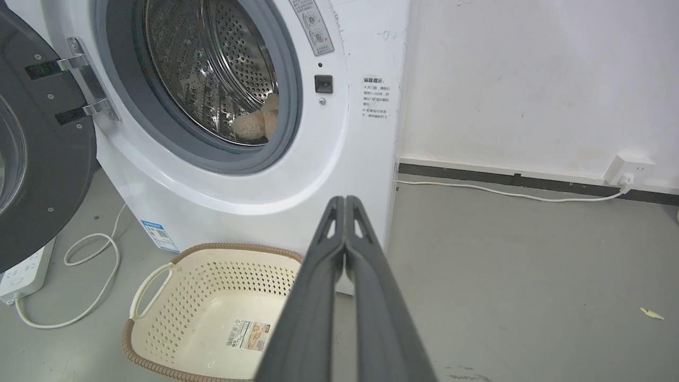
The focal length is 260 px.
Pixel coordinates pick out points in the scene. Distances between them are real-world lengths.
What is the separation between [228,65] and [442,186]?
750mm

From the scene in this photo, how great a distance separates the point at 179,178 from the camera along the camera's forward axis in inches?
20.35

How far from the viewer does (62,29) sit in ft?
1.24

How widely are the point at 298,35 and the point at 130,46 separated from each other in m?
0.32

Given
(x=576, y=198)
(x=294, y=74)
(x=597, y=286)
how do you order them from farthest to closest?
(x=576, y=198)
(x=597, y=286)
(x=294, y=74)

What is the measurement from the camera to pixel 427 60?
720 mm

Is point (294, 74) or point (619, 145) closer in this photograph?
point (294, 74)

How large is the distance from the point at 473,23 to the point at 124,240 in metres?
1.15

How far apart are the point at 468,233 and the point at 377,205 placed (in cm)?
47.3

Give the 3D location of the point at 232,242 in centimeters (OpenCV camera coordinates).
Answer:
(-22.0, 11.6, 54.2)

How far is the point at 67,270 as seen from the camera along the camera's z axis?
686 mm

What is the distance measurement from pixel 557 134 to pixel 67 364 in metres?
1.34

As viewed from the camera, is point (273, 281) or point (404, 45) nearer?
point (404, 45)

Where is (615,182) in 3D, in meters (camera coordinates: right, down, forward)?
(0.851, -0.014, 0.754)

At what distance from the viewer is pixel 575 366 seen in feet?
1.52

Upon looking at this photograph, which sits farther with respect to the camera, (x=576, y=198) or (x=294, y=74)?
(x=576, y=198)

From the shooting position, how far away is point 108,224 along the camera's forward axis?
0.82 meters

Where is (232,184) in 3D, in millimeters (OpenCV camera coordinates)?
(-196, -5, 484)

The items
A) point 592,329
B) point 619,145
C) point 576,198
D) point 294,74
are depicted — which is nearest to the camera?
point 294,74

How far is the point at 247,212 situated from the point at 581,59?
87.9cm

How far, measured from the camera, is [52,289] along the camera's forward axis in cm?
64.1

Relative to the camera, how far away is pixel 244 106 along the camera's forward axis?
68.1 centimetres

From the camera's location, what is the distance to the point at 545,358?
48.0cm
